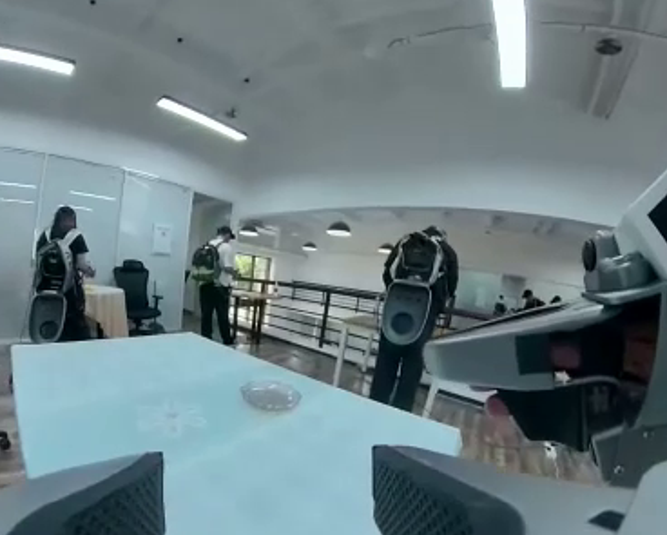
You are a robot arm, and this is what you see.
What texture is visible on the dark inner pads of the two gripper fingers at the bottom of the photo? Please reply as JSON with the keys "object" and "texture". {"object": "gripper finger pads", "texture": "raised crosshatched grid"}
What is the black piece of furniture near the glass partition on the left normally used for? It is an office chair, which is normally used for sitting on.
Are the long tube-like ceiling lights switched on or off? The long ceiling lights are switched on.
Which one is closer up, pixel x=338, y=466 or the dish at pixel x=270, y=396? pixel x=338, y=466
